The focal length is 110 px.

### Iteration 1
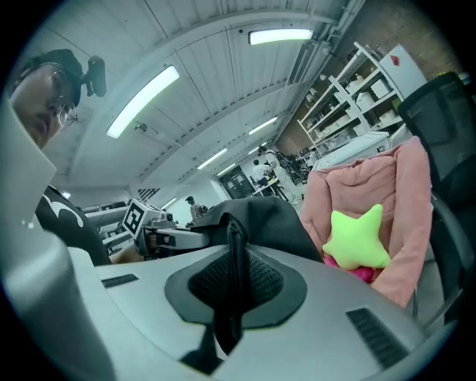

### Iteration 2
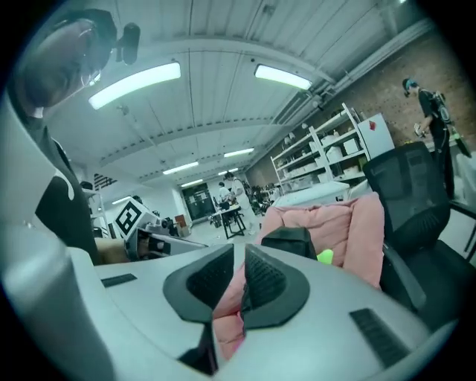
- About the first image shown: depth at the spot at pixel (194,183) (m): 4.61
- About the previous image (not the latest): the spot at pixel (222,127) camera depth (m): 3.18
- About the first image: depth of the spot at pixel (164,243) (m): 0.15
